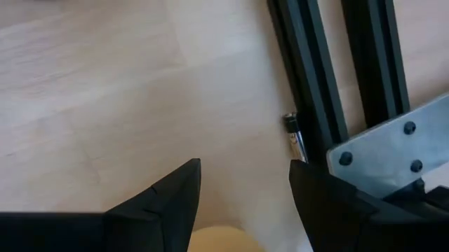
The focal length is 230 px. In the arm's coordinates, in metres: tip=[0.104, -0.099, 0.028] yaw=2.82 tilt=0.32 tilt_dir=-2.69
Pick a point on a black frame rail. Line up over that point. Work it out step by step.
Black frame rail: at (295, 13)
Where the gripper would land: (226, 146)
Gap right in the picture ≈ 0.040 m
Gap up in the picture ≈ 0.083 m
Picture right, in the arm's axes = (cos(yaw), sin(yaw)) = (cos(2.82), sin(2.82)) = (-0.949, 0.316)
Picture up, in the arm's axes = (-sin(yaw), cos(yaw)) = (-0.316, -0.949)
Move = gap right × picture right + gap up × picture up = 0.040 × (-0.949, 0.316) + 0.083 × (-0.316, -0.949) = (-0.064, -0.066) m
Target = tip + move = (0.104, -0.099) + (-0.064, -0.066) = (0.040, -0.165) m
Length of the move = √((-0.064)² + (-0.066)²) = 0.092 m
Lined up before the move (within 0.02 m)? 0.092 ≥ 0.02, so no
